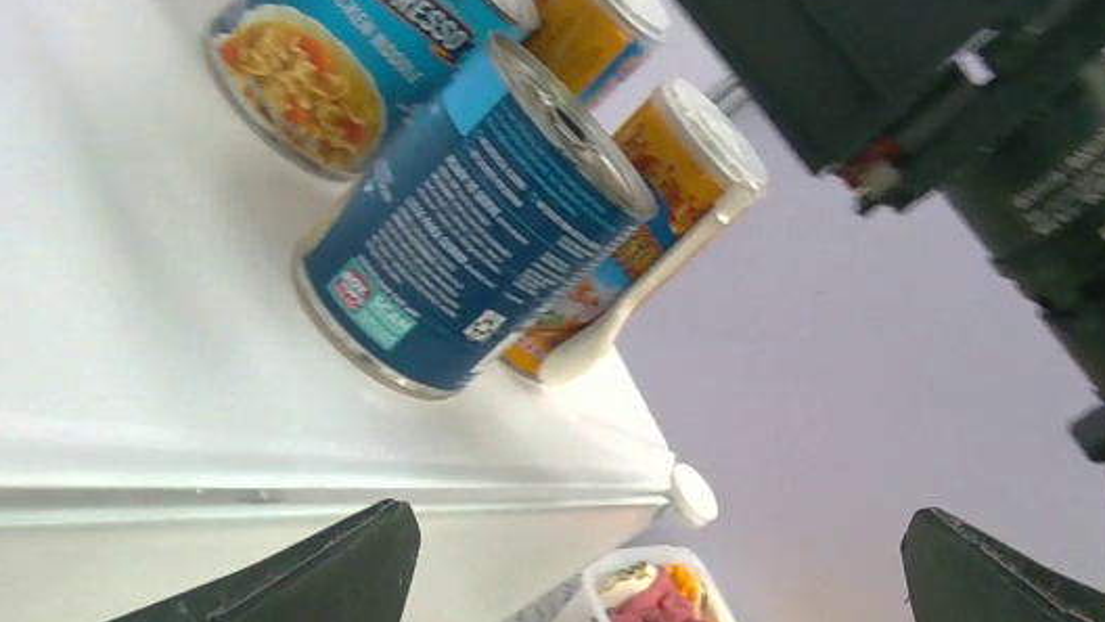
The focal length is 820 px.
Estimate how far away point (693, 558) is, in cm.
91.8
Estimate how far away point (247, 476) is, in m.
0.21
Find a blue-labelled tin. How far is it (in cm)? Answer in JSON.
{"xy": [501, 197], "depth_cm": 26.8}
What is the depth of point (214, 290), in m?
0.25
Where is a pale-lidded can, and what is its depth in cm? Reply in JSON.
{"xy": [603, 11], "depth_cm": 37.1}
